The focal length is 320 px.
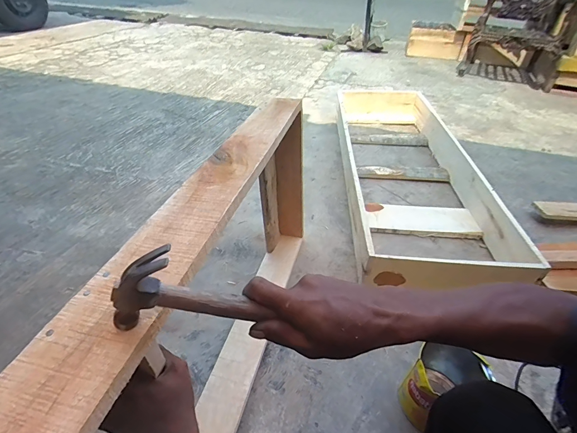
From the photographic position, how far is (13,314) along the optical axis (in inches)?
33.98

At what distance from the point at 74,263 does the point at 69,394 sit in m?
0.893

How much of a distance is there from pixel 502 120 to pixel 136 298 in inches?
84.90

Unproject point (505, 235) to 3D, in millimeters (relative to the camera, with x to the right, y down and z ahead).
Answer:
(667, 58, 983)

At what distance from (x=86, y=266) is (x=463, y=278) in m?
1.099

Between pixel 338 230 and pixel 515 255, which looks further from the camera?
pixel 338 230

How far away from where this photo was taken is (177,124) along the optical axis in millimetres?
1796

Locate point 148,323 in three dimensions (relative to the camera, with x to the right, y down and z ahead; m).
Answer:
(-0.135, 0.103, 0.308)

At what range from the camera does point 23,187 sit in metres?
1.288

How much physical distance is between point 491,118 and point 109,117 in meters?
2.204

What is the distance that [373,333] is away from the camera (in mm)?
290

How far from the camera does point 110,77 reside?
235.9 centimetres

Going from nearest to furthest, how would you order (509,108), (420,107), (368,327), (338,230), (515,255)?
(368,327) < (515,255) < (338,230) < (420,107) < (509,108)

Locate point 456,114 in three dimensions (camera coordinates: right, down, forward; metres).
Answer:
(1.072, -0.651, 2.036)

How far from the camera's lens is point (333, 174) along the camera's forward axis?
4.715 feet

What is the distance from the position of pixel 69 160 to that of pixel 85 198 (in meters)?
0.329

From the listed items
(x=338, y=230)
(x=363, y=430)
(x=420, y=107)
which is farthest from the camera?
(x=420, y=107)

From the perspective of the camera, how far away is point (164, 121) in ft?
5.955

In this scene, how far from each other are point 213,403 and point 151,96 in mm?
1979

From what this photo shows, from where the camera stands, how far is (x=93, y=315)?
31.5cm

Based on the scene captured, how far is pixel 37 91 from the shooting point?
6.737ft

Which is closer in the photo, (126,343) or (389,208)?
(126,343)

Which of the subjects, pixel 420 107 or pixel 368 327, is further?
pixel 420 107
